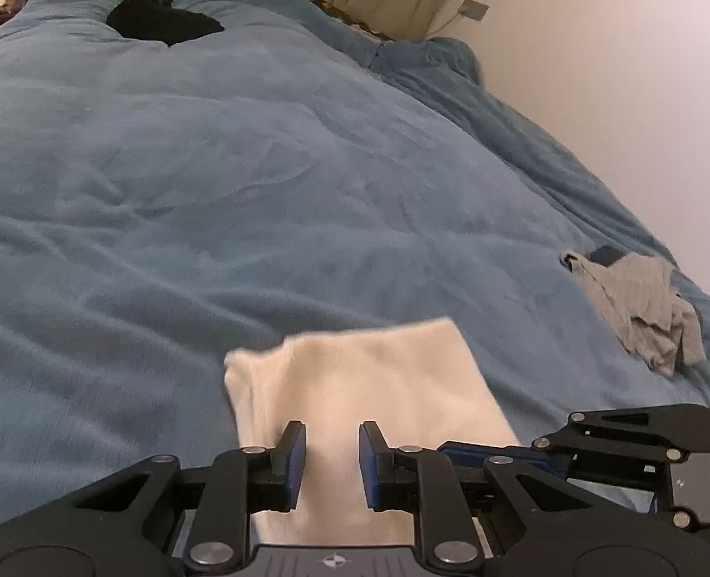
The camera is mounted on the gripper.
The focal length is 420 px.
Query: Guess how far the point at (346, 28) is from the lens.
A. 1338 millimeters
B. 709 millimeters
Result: A
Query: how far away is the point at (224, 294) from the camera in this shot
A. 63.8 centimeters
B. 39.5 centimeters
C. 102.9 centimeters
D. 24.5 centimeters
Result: D
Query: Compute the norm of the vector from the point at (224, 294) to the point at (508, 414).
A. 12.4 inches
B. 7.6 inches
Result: B
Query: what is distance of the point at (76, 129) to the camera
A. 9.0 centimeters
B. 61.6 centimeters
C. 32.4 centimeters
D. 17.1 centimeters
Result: C
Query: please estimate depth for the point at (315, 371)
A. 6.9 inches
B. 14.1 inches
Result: A
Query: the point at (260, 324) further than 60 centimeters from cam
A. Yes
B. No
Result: B
